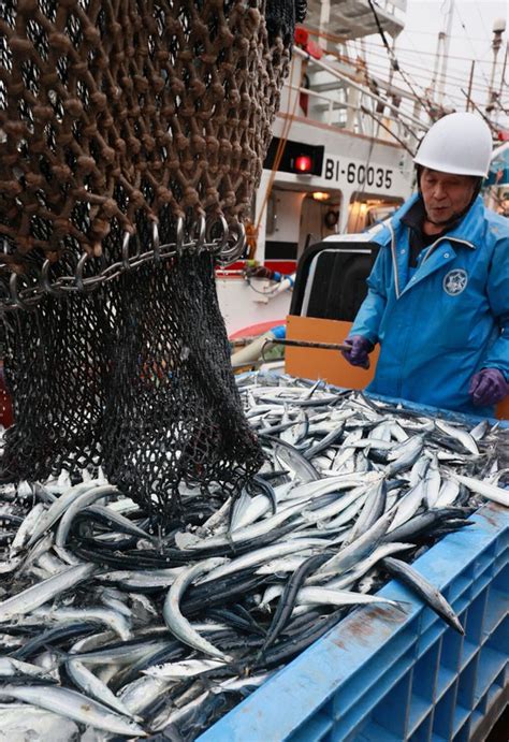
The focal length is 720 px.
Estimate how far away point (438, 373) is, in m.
2.300
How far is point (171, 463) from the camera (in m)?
1.573
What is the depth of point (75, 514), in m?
1.735
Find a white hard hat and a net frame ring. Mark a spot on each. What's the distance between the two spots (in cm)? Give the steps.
White hard hat: pixel (456, 145), depth ≈ 218.2 cm
Net frame ring: pixel (57, 284), depth ≈ 146.2 cm
Gap across the image ≈ 112.7 cm
Depth gap = 218.2 - 146.2 = 72.0 cm
Total distance = √(gap across the image² + depth gap²) = √(112.7² + 72.0²) = 133.7 cm
